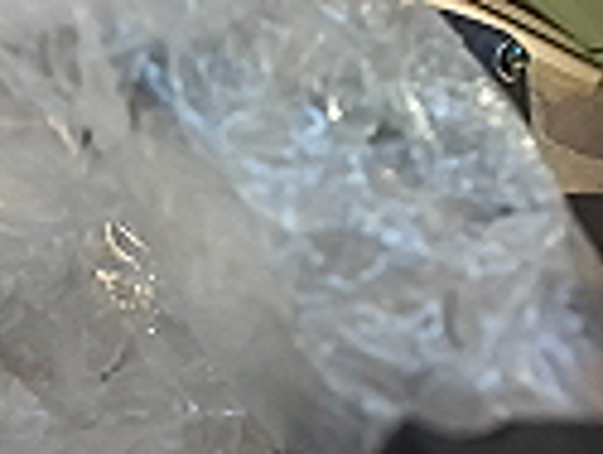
Input: Okay, the point at x=407, y=403 versus the point at x=576, y=427: which one's closer to the camera?
A: the point at x=576, y=427
B: the point at x=407, y=403
Output: A
Input: The point at x=557, y=161 is how far from the camera?
A: 72.1 centimeters
B: 117.7 centimeters
C: 27.1 centimeters
D: 44.2 centimeters
Output: B
Input: The point at x=542, y=432 — depth?
A: 14.0 centimeters
B: 29.2 centimeters
C: 6.7 centimeters
Output: C
Input: Please estimate how far the point at x=557, y=161 lies from the point at x=576, y=427.
A: 386.0 centimeters
B: 185.1 centimeters
C: 128.2 centimeters
D: 267.3 centimeters
Output: C
Input: For this photo, is the point at x=557, y=432 or the point at x=499, y=50 closer to the camera?
A: the point at x=499, y=50
B: the point at x=557, y=432
Output: B
Input: Compute the depth of the point at x=552, y=422 in camera coordinates.
A: 3.3 centimeters
B: 31.9 centimeters
C: 15.0 centimeters
D: 7.1 centimeters
Output: D
